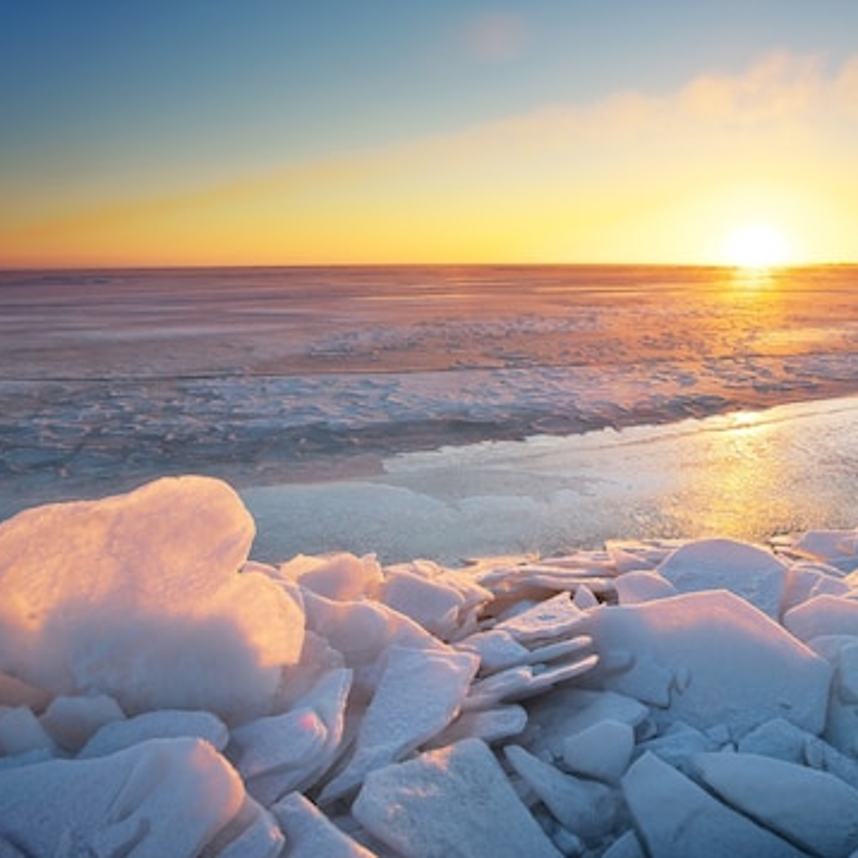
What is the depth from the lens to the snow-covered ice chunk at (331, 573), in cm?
242.6
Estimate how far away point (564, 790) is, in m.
1.682
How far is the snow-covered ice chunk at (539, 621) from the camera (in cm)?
228.7
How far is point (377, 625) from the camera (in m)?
2.088
